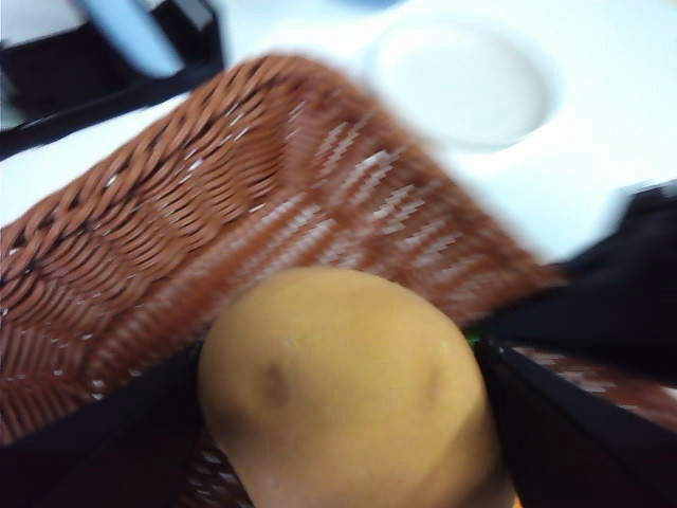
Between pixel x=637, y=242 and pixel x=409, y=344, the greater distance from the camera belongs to pixel x=637, y=242.
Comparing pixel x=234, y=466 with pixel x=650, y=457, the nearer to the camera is pixel x=650, y=457.
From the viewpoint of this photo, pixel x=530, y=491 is 4 in away.
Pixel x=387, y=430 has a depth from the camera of 4 in.
